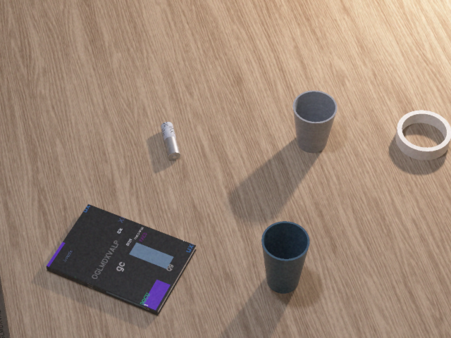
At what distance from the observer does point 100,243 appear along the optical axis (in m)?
1.718

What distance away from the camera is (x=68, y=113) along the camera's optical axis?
1.906 m

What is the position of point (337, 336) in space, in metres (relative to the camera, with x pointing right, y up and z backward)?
(0.168, -0.249, -1.628)

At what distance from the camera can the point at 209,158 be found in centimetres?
184.3

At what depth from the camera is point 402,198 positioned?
70.40 inches

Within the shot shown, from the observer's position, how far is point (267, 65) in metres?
1.978

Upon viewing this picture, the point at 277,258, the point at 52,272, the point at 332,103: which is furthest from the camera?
the point at 332,103

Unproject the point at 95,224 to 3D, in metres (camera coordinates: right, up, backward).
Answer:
(-0.207, -0.089, -1.741)

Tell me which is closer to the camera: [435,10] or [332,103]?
[332,103]

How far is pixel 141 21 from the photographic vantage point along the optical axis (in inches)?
80.71

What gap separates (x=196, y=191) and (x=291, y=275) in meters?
0.256

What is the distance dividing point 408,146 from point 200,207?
1.195 feet

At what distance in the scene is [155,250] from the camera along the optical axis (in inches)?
67.35

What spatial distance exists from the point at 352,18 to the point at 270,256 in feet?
2.103

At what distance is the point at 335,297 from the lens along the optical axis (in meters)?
1.671

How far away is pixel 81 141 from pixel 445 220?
2.048ft

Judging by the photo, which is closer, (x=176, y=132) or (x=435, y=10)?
(x=176, y=132)
